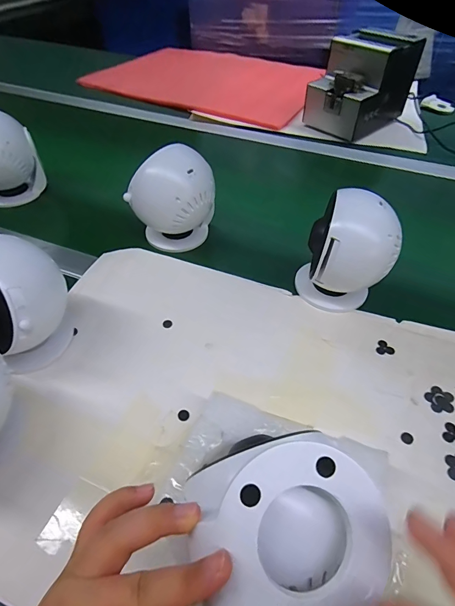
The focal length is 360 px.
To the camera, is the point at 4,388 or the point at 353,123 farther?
the point at 353,123

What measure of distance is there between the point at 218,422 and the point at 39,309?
0.587 ft

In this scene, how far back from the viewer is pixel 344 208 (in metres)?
0.368

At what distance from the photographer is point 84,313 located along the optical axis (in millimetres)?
405

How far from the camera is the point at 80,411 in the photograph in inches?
12.87

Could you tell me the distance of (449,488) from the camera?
0.956ft

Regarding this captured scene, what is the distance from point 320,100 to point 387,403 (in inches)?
24.21

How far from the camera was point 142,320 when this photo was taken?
1.309 feet

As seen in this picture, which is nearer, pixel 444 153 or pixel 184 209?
pixel 184 209

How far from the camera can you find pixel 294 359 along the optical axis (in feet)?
1.219

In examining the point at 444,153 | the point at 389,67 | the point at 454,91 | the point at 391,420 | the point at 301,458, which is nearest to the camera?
the point at 301,458

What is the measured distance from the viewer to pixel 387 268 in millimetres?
365

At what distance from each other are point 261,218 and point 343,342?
864 millimetres

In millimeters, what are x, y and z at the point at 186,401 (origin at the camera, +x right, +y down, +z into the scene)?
(-38, 93, 337)

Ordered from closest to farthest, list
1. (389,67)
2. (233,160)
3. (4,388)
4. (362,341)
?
(4,388), (362,341), (389,67), (233,160)

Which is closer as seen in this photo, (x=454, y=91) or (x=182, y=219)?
(x=182, y=219)

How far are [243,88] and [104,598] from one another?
120.3 cm

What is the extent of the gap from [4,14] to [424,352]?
249.9 cm

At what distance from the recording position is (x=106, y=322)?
1.305 ft

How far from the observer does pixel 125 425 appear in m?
0.322

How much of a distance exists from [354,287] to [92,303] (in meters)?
0.291

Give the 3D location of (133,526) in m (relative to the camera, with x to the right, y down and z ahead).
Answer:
(-0.044, 0.105, 0.169)

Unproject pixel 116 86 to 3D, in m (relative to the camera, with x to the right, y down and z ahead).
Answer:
(-0.294, -0.573, 0.950)
